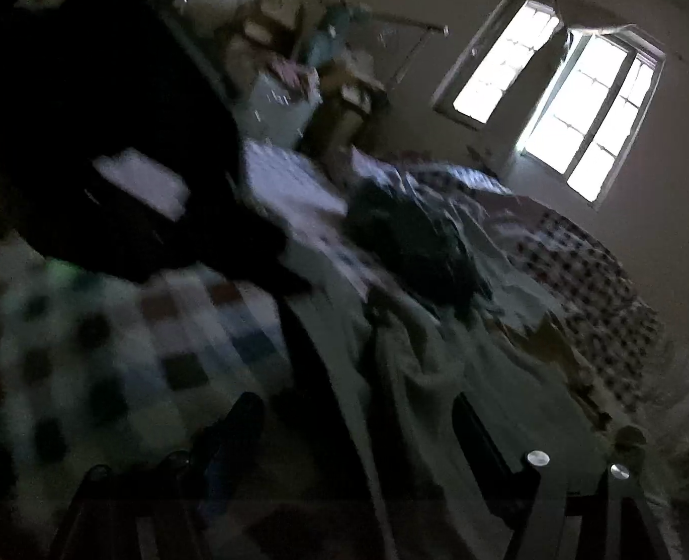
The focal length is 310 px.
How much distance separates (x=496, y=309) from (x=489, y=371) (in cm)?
26.6

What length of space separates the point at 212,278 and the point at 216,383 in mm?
86

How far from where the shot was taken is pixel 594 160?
1.03 meters

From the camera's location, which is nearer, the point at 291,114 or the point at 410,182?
the point at 410,182

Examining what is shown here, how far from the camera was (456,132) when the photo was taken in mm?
1332

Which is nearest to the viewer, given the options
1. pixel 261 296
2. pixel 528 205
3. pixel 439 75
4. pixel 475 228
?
pixel 261 296

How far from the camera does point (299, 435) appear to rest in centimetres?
13.5

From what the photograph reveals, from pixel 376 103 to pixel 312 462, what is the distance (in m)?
1.68

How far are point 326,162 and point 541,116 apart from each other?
3.700ft

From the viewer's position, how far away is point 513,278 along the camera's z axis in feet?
1.98

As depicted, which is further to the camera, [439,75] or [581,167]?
[439,75]

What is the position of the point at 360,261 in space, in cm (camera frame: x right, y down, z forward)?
(2.0, -2.4, 40.3)

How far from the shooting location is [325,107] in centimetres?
134.2

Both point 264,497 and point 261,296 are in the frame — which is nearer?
point 264,497

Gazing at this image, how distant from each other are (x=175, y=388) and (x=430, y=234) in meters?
0.40

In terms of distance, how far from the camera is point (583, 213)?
1.01 metres

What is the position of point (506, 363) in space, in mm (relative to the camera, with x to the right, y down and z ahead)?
(153, 76, 256)

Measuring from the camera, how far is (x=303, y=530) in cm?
9.5

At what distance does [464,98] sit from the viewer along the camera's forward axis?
4.487 feet

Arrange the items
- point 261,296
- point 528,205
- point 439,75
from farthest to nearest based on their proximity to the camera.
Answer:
point 439,75, point 528,205, point 261,296

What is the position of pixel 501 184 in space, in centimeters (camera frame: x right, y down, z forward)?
(69.1, -44.5, 121.3)

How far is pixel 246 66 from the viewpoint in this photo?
0.96 metres

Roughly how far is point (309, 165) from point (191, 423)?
862 millimetres
